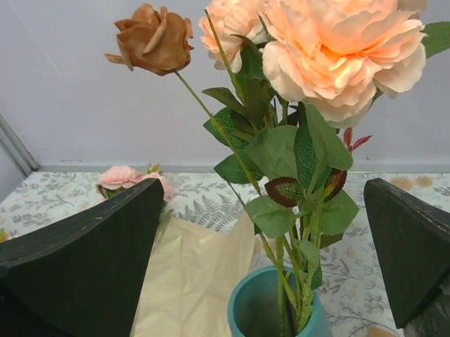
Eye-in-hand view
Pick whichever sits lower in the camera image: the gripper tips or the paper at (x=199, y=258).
The paper at (x=199, y=258) is lower in the camera image.
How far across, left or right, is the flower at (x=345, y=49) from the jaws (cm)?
From here, 3.5 cm to the right.
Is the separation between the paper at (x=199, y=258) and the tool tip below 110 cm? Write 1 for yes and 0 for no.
1
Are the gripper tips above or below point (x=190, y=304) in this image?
The gripper tips appear above point (x=190, y=304) in the image.
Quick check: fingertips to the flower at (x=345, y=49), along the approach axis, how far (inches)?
Roughly 1.8 in ahead of the tips.
